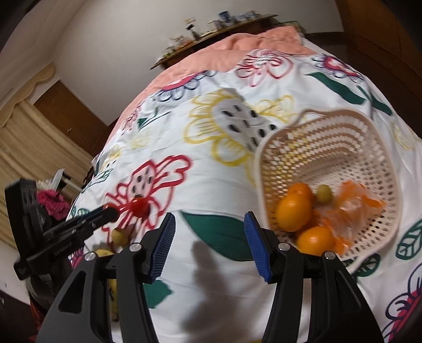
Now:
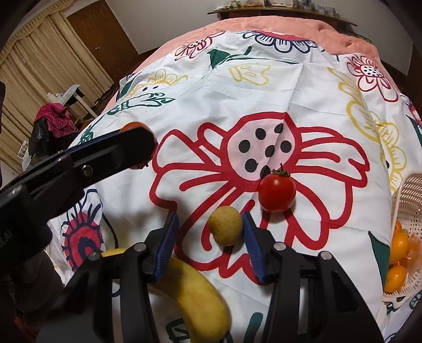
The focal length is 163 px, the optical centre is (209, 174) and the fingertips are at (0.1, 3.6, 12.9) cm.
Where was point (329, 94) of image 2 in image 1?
[177, 127]
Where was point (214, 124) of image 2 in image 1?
[122, 183]
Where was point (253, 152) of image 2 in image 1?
[137, 190]
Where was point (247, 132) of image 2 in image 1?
[134, 180]
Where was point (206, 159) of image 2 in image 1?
[120, 202]
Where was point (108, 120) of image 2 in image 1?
[81, 197]
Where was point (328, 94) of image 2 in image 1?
[177, 128]
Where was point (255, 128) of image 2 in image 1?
[137, 176]
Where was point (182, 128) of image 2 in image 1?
[110, 190]
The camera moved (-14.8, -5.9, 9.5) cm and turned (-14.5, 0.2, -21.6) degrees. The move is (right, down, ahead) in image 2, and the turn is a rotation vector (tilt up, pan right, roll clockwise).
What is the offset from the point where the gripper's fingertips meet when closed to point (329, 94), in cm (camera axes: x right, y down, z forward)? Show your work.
Match in image 1: (177, 127)
Lens distortion: too large to triangulate
Estimated depth ≈ 13.3 cm
Right of the camera ≈ 13.8 cm
Down from the camera ≈ -9.2 cm
From the fingertips = (right, down, depth) − fingertips = (13.8, -9.2, 13.3) − (0.1, 3.6, 12.9) = (13.7, -12.8, 0.4) cm
Would closing now pinch that exact spot? no
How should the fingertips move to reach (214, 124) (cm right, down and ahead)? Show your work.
Match in image 1: (122, 183)
Lens distortion: too large to triangulate
Estimated depth ≈ 16.2 cm
Right of the camera ≈ 0.4 cm
Down from the camera ≈ -5.1 cm
From the fingertips = (right, down, depth) − fingertips = (0.4, -5.1, 16.2) − (0.1, 3.6, 12.9) = (0.3, -8.7, 3.3) cm
Would closing now pinch that exact spot? no
